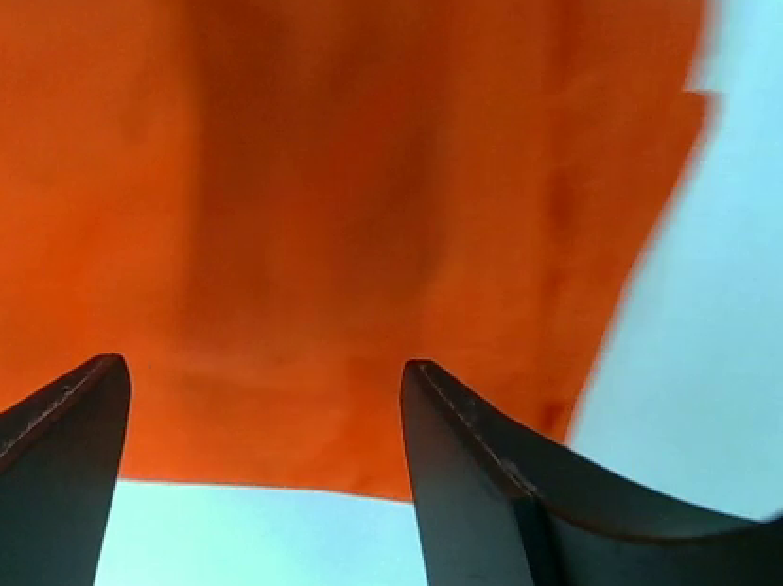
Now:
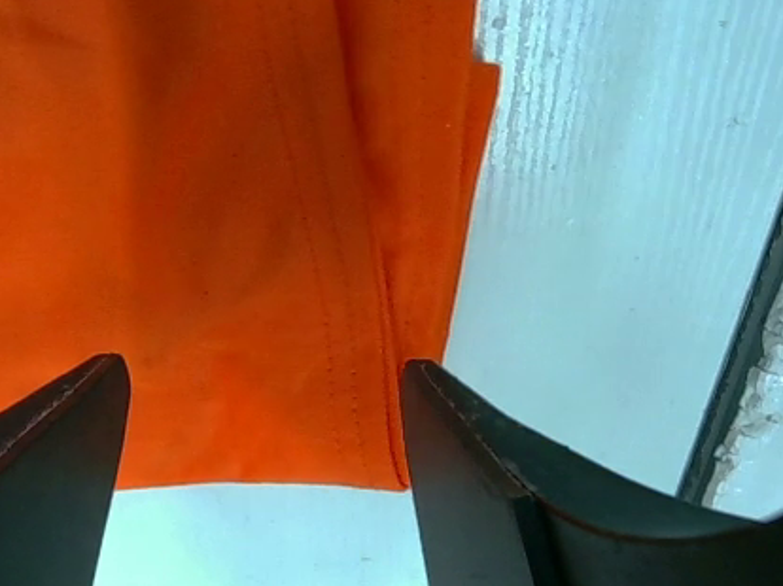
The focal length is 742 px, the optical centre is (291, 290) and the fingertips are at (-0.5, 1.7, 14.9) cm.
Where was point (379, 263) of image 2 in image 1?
[542, 287]
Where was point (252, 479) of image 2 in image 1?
[366, 490]
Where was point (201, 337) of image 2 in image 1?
[340, 342]
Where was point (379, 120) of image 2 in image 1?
[572, 141]
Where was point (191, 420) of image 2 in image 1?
[313, 423]
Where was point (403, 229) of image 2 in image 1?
[575, 255]
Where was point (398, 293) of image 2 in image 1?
[556, 321]
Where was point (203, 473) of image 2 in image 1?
[314, 478]
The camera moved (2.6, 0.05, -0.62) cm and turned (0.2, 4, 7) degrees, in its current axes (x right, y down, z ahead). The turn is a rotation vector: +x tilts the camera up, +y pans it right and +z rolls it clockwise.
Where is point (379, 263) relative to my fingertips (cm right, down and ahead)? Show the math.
In image 1: (542, 287)
Lens distortion: small
Corrected for the turn = (542, 287) rotated by (-0.2, -4, -7) degrees = (484, 263)
Disparity in x = 484 - 379 = 105 px
Pixels from centre = 484 - 291 = 193 px
Depth = (focal length * move right - pixels from centre * move ahead) / disparity = (742 * 2.6 - 193 * (-0.62)) / 105 = (1929.2 - (-119.66)) / 105 = 2048.86 / 105 = 19.5 cm
Right of the camera = (x - centre x) * depth / focal length = (379 - 291) * 19.5 / 742 = 2.3 cm
Down from the camera = (y - centre y) * depth / focal length = (263 - 290) * 19.5 / 742 = -0.7 cm
Offset = (right, down, depth) - fingertips = (2.3, -0.7, 19.5) - (-0.5, 1.7, 14.9) = (2.8, -2.4, 4.6) cm
Would closing now pinch that exact spot? no
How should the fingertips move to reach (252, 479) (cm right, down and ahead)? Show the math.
In image 1: (366, 490)
Lens distortion: small
Corrected for the turn = (366, 490) rotated by (-0.2, -4, -7) degrees = (338, 484)
Disparity in x = 338 - 252 = 86 px
Pixels from centre = 338 - 291 = 47 px
Depth = (focal length * move right - pixels from centre * move ahead) / disparity = (742 * 2.6 - 47 * (-0.62)) / 86 = (1929.2 - (-29.14)) / 86 = 1958.34 / 86 = 22.8 cm
Right of the camera = (x - centre x) * depth / focal length = (252 - 291) * 22.8 / 742 = -1.2 cm
Down from the camera = (y - centre y) * depth / focal length = (479 - 290) * 22.8 / 742 = 5.8 cm
Offset = (right, down, depth) - fingertips = (-1.2, 5.8, 22.8) - (-0.5, 1.7, 14.9) = (-0.7, 4.1, 7.9) cm
Would closing now pinch that exact spot? no
